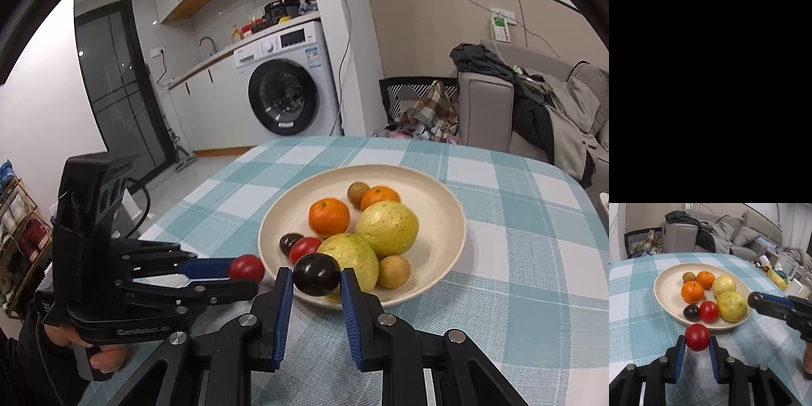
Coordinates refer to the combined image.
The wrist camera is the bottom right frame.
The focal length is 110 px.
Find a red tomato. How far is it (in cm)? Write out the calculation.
Position in the image: (696, 337)
Edges: (697, 323), (697, 351)
Size in the image = 351 - 323 = 28 px
Physical size ≈ 3.2 cm
Distance from the camera = focal length × physical size / size in the image = 110 × 3.2 / 28 = 12.6 cm
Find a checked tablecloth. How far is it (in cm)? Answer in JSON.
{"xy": [611, 312], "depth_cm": 15.5}
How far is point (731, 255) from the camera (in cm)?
45.9
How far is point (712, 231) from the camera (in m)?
0.94
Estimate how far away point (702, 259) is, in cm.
36.4
